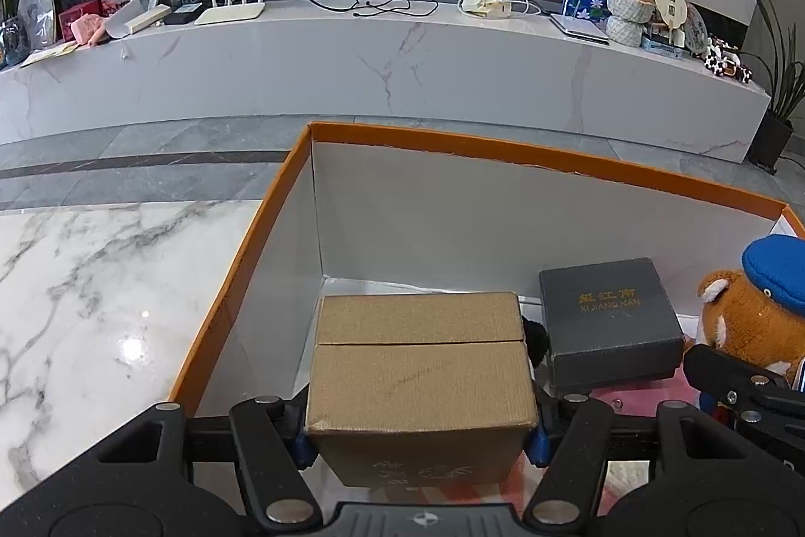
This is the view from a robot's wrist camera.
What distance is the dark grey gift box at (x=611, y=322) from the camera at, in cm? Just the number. 22.5
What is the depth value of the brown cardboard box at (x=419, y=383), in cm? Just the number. 10.6
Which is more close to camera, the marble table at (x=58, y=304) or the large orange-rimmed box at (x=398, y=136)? large orange-rimmed box
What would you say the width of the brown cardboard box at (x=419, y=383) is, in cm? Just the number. 5.4
